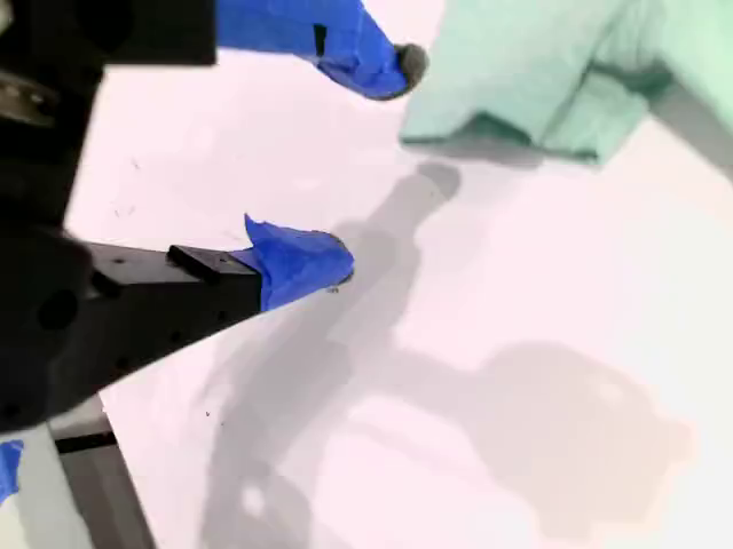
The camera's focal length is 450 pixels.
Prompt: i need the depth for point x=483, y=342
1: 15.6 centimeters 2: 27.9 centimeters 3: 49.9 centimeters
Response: 1

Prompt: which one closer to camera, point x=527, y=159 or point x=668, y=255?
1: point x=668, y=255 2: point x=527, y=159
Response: 1

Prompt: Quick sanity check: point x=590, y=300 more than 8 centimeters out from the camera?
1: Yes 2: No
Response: 1

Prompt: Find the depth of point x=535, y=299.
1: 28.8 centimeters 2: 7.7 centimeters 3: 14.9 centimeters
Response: 3

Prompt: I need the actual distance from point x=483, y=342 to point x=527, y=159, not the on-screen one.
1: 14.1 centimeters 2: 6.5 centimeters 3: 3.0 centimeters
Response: 2

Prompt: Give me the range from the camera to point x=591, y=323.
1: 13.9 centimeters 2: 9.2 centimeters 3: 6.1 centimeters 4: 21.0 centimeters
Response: 1

